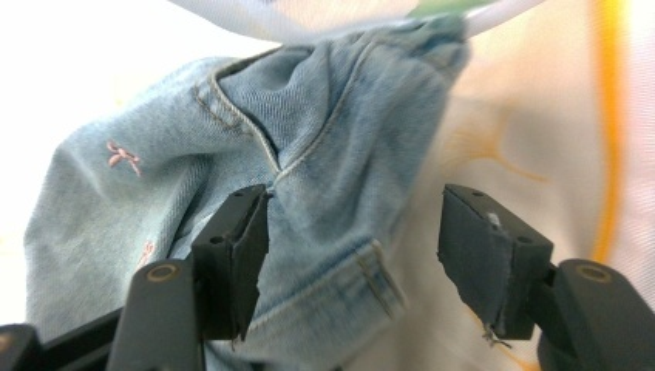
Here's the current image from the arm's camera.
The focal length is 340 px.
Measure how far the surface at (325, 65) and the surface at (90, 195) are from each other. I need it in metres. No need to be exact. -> approx 0.13 metres
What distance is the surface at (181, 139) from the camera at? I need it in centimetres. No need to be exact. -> About 14 centimetres.
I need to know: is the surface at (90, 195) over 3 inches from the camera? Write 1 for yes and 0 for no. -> 1
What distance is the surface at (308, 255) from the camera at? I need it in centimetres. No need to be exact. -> About 12 centimetres.
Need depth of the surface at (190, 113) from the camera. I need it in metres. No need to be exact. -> I'd say 0.13 metres.
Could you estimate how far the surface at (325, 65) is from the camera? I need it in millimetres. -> It's about 127 millimetres away.
